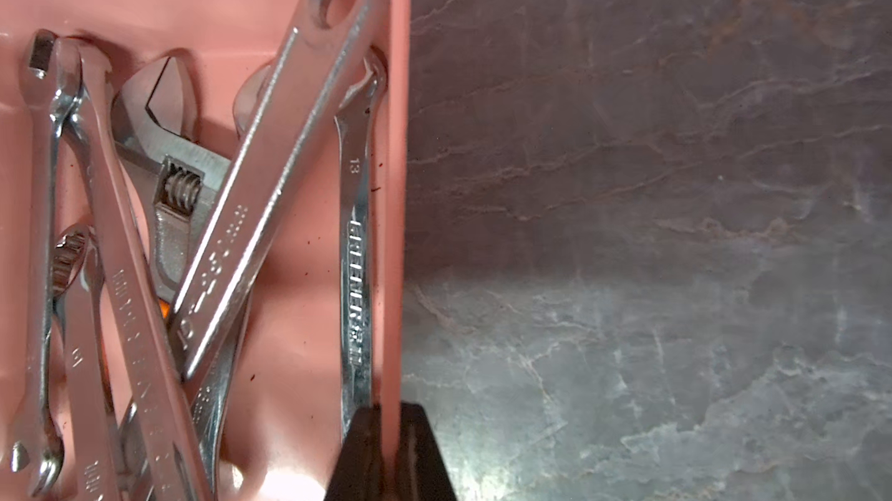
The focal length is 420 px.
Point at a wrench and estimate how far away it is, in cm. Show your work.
Pixel: (50, 88)
Edge pixels: (38, 494), (51, 33)
Size in pixels = √((51 - 38)² + (494 - 33)²) = 461 px
Physical size ≈ 16.2 cm
Depth = focal length × physical size / size in pixels = 420 × 16.2 / 461 = 14.8 cm
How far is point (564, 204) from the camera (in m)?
0.160
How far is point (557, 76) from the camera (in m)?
0.162
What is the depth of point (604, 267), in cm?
15.8
